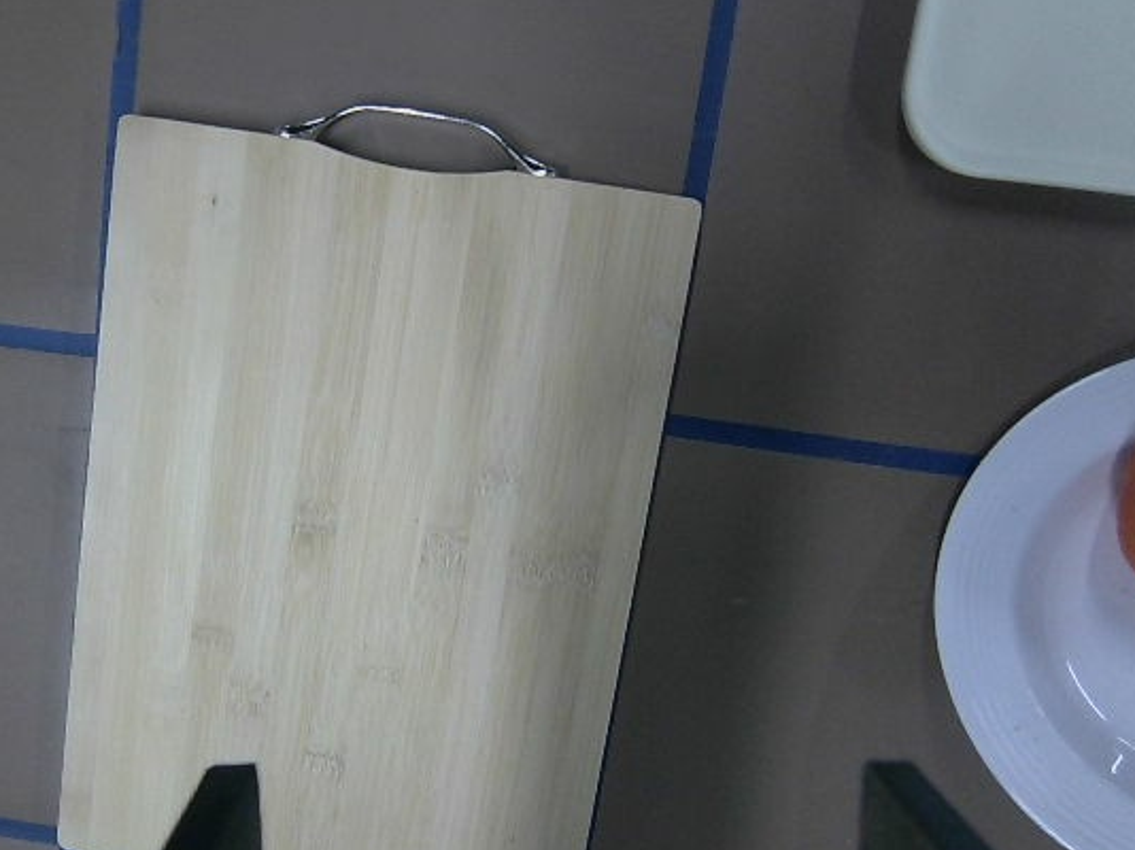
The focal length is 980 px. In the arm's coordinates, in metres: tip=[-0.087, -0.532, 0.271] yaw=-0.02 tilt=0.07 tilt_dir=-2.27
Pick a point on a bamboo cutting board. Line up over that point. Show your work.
Bamboo cutting board: pixel (381, 379)
Spot straight below the gripper: (533, 471)
Offset right in the image ≈ -0.063 m
Offset up in the image ≈ 0.040 m
Image right, in the arm's axes = (cos(yaw), sin(yaw)) = (cos(-0.02), sin(-0.02)) = (1.000, -0.020)
Image up, in the arm's axes = (-sin(yaw), cos(yaw)) = (0.020, 1.000)
Move = offset right * image right + offset up * image up = -0.063 * (1.000, -0.020) + 0.040 * (0.020, 1.000) = (-0.062, 0.041) m
Target = tip + move = (-0.087, -0.532) + (-0.062, 0.041) = (-0.149, -0.491) m
Length of the move = sqrt((-0.062)^2 + 0.041^2) = 0.074 m
Lined up before moving (within 0.02 m)? 0.074 >= 0.02, so no
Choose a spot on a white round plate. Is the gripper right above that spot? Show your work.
White round plate: pixel (1044, 606)
Spot straight below the gripper: (533, 471)
Offset right in the image ≈ 0.216 m
Offset up in the image ≈ -0.059 m
Image right, in the arm's axes = (cos(yaw), sin(yaw)) = (cos(-0.02), sin(-0.02)) = (1.000, -0.020)
Image up, in the arm's axes = (-sin(yaw), cos(yaw)) = (0.020, 1.000)
Move = offset right * image right + offset up * image up = 0.216 * (1.000, -0.020) + (-0.059) * (0.020, 1.000) = (0.215, -0.063) m
Target = tip + move = (-0.087, -0.532) + (0.215, -0.063) = (0.128, -0.595) m
Length of the move = sqrt(0.215^2 + (-0.063)^2) = 0.224 m
Lined up (within 0.02 m)? 0.224 >= 0.02, so no
